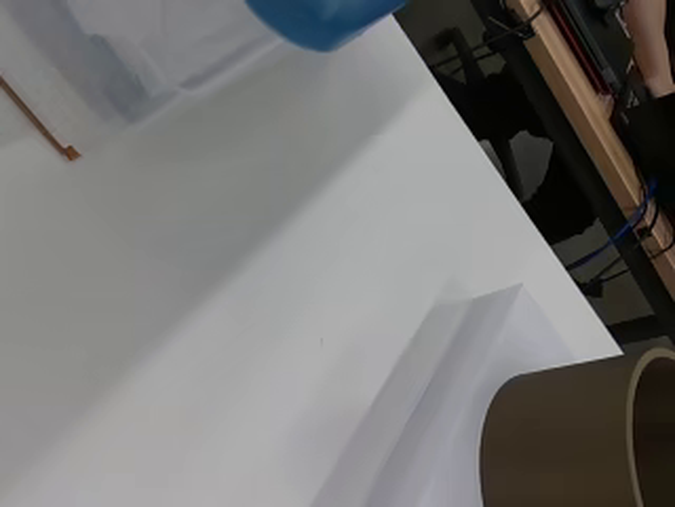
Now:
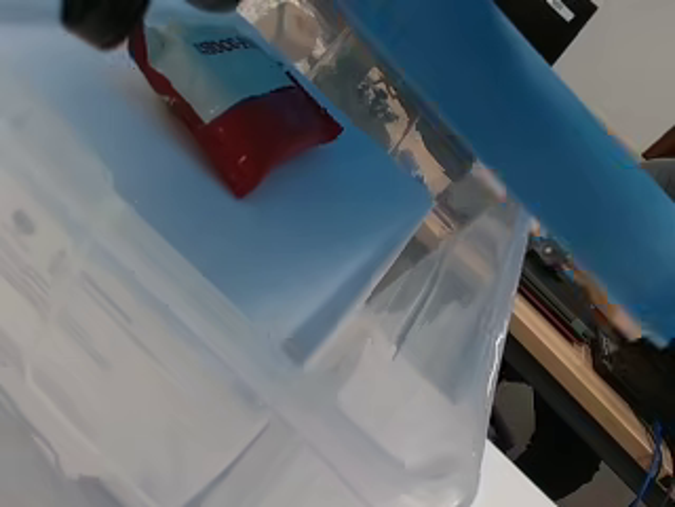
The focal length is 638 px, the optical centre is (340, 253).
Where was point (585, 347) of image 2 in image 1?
[609, 98]
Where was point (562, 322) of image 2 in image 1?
[593, 67]
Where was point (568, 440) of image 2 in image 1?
[570, 193]
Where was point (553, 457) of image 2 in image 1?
[552, 206]
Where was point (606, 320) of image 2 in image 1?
[641, 77]
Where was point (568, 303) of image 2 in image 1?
[606, 50]
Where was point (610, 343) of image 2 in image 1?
[635, 98]
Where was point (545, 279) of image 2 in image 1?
[589, 20]
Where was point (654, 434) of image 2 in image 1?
[647, 189]
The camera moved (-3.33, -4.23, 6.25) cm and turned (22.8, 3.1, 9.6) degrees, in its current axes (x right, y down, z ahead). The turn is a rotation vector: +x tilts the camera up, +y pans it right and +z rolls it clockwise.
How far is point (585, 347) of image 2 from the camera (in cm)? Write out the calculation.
Match in image 1: (609, 98)
Lens distortion: small
Without the rotation = (609, 98) rotated by (-22.8, -3.1, -9.6) degrees = (555, 317)
Parallax in x = 555 − 585 = -30 px
Pixels from centre = 555 − 340 = 215 px
Depth = (focal length × move right − pixels from centre × move ahead) / parallax = (638 × (-3.33) − 215 × 6.25) / (-30) = (-2124.54 − 1343.75) / (-30) = -3468.29 / (-30) = 115.6 cm
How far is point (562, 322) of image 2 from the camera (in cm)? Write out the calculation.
Match in image 1: (593, 67)
Lens distortion: small
Without the rotation = (593, 67) rotated by (-22.8, -3.1, -9.6) degrees = (532, 292)
Parallax in x = 532 − 562 = -30 px
Pixels from centre = 532 − 340 = 192 px
Depth = (focal length × move right − pixels from centre × move ahead) / parallax = (638 × (-3.33) − 192 × 6.25) / (-30) = (-2124.54 − 1200) / (-30) = -3324.54 / (-30) = 110.8 cm
